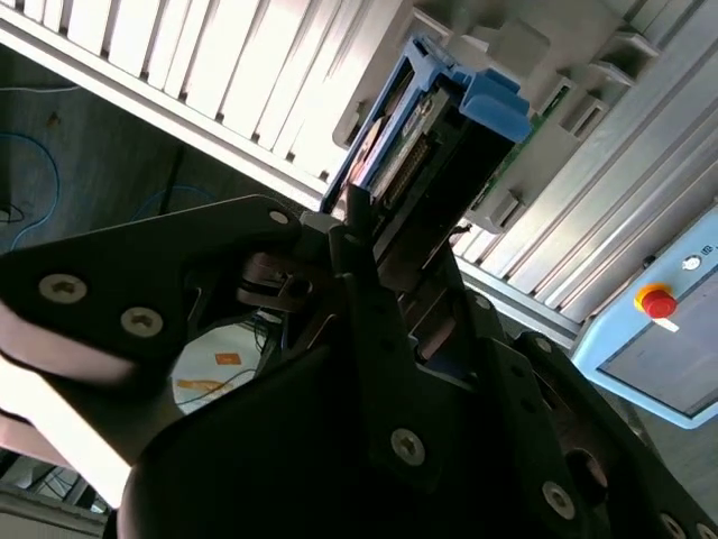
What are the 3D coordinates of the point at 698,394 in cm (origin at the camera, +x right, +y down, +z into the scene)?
(41.7, 15.6, 53.7)

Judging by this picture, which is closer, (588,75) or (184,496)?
(184,496)

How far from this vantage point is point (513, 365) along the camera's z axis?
0.096 meters

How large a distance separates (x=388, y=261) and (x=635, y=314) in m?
0.446

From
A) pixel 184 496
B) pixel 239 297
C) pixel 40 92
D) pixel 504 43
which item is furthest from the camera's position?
pixel 40 92

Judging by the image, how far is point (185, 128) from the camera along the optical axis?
17.75 inches

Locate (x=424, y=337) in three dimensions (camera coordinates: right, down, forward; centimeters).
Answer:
(2.0, 2.1, 13.0)

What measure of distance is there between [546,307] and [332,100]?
0.339 meters

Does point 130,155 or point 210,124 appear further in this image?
point 130,155

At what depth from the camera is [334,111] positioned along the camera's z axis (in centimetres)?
43.0

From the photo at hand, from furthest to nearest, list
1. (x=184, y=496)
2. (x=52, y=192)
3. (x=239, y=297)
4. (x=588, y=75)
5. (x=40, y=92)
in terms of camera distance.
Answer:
(x=52, y=192) → (x=40, y=92) → (x=588, y=75) → (x=239, y=297) → (x=184, y=496)

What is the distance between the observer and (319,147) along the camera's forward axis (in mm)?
450

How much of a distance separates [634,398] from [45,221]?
1.702 metres

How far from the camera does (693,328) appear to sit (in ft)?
1.593

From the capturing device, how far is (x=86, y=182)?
4.546 ft

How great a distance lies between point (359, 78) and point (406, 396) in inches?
15.39

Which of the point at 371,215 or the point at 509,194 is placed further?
the point at 509,194

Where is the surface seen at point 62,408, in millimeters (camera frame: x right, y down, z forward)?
(-44, 21, 65)

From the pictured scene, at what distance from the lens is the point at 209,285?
9.6 centimetres

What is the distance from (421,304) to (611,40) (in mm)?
359

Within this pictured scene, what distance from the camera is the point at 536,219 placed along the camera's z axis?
469 mm

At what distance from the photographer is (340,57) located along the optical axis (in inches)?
15.94

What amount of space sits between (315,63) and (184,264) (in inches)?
14.76
